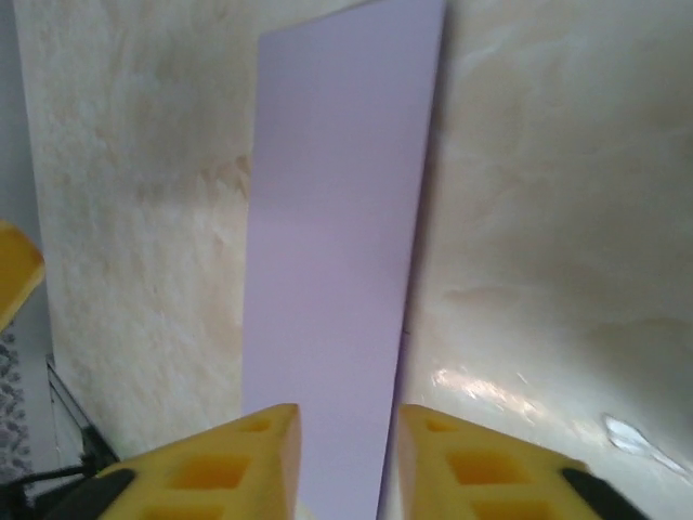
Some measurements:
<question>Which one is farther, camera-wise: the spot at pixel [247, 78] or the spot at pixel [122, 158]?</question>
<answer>spot at pixel [122, 158]</answer>
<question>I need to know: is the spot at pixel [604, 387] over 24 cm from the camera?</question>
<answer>No</answer>
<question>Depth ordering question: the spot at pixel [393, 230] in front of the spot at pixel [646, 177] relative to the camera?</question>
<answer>No</answer>
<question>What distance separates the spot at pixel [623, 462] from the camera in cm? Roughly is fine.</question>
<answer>10</answer>
